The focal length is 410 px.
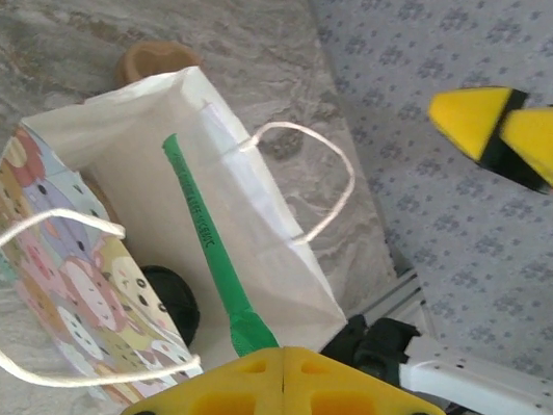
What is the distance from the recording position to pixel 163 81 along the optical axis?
9.86 inches

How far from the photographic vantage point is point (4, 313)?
38.6 cm

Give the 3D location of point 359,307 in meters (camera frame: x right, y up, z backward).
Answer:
(0.147, -0.178, -0.723)

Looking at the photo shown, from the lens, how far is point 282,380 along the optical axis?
0.072 metres

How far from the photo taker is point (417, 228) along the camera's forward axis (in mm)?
849

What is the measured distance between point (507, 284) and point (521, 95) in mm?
562

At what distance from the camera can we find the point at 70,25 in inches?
19.49

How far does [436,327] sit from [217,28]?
0.727 metres

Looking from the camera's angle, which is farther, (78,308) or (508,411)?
(508,411)

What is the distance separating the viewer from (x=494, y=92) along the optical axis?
0.297 m

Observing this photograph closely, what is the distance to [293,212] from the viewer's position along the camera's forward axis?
0.673m

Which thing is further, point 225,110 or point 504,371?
point 504,371

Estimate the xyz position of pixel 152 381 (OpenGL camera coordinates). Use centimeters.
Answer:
(-8.0, -11.1, -25.8)

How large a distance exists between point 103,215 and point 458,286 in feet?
2.533

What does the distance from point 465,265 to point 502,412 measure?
0.377 m

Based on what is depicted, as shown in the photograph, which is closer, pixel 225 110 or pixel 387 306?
pixel 225 110

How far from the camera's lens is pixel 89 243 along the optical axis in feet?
0.712

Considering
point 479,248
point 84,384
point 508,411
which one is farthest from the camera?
point 479,248

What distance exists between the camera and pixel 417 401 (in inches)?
2.56

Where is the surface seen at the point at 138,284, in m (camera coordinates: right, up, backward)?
(-0.072, -0.040, -0.211)

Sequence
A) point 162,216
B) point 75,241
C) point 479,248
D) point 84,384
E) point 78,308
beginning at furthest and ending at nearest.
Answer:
1. point 479,248
2. point 162,216
3. point 78,308
4. point 75,241
5. point 84,384

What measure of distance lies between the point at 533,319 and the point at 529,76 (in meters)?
0.423

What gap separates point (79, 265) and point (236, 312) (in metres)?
0.164
